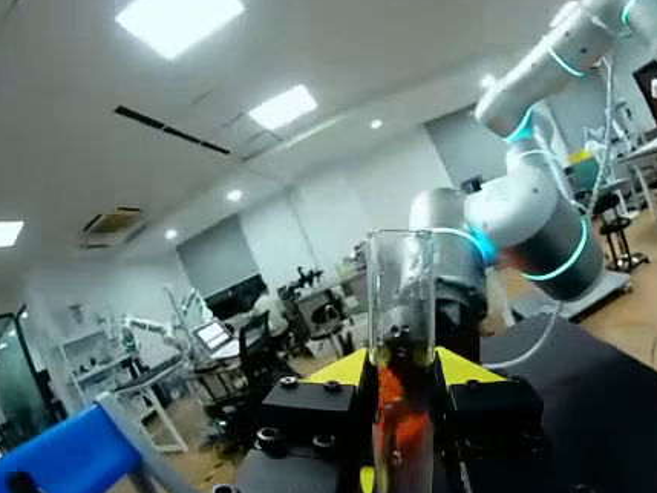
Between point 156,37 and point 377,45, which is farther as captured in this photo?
point 377,45

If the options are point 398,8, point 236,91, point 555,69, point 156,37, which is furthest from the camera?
point 236,91

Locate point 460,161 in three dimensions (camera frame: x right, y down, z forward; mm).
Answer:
(2150, -1419, 4941)

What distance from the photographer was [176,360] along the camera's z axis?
2.960 meters

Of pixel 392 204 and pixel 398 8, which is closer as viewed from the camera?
pixel 398 8

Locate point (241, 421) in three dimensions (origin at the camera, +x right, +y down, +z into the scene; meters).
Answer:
(-0.519, 0.938, 1.546)

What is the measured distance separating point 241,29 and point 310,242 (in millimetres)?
3967

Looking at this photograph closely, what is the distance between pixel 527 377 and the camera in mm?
417

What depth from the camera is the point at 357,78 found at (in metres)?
3.071

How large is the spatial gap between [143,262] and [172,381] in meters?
2.162

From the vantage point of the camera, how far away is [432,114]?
4.736 meters

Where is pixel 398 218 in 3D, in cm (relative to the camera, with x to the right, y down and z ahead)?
(112.6, -45.4, 512.0)

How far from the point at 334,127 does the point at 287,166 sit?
3.440ft

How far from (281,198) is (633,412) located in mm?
5562

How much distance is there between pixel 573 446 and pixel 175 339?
9.208ft

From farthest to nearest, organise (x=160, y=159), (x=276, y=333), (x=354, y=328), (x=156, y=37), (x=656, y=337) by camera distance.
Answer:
(x=276, y=333) > (x=354, y=328) > (x=160, y=159) > (x=156, y=37) > (x=656, y=337)

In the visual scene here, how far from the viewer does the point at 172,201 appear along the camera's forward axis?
4.065m

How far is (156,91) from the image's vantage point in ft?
6.300

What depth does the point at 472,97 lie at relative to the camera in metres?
4.486

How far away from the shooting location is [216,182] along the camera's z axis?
160.48 inches

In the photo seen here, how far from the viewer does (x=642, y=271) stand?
62.10 inches

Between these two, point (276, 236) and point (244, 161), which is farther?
point (276, 236)

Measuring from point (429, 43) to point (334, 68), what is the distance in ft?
3.388
